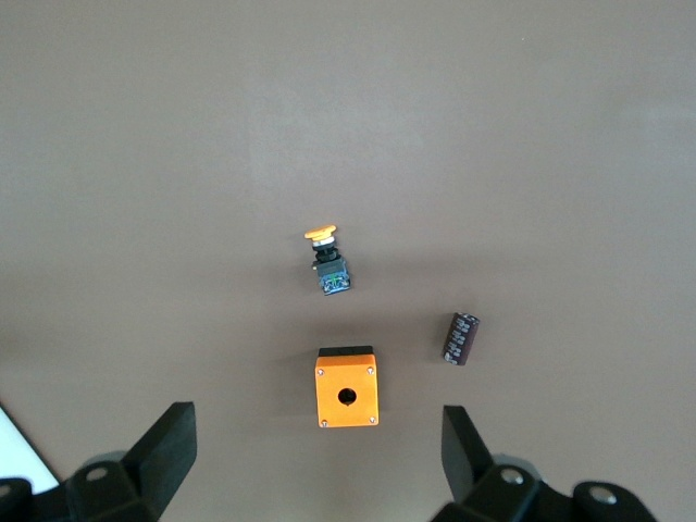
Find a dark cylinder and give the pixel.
(x=462, y=338)
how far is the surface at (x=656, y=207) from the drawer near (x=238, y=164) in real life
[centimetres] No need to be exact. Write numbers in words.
drawer not visible
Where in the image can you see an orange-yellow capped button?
(x=327, y=262)
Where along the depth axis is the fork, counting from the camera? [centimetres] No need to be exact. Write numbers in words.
no fork in view
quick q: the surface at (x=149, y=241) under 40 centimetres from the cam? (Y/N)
N
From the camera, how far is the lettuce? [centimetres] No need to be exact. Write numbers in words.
not in frame
